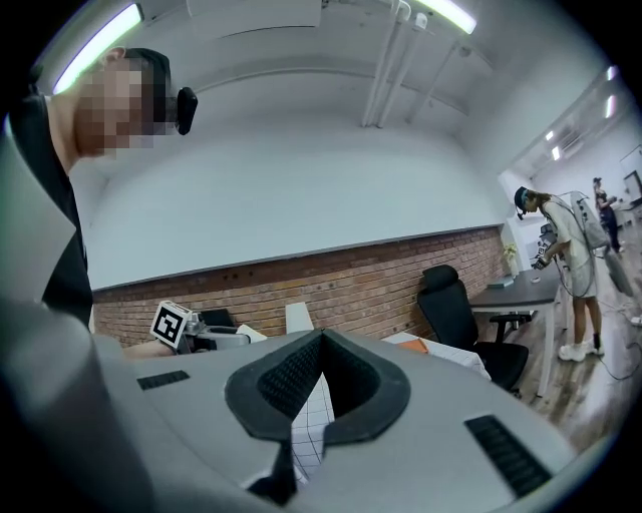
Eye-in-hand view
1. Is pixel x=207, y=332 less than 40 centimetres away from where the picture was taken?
Yes
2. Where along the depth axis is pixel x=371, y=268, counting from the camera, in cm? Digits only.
109
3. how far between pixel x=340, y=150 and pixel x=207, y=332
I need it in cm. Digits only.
153
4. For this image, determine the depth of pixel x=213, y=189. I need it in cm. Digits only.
101
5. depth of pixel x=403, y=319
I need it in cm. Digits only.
100
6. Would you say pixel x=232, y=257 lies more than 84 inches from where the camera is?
No
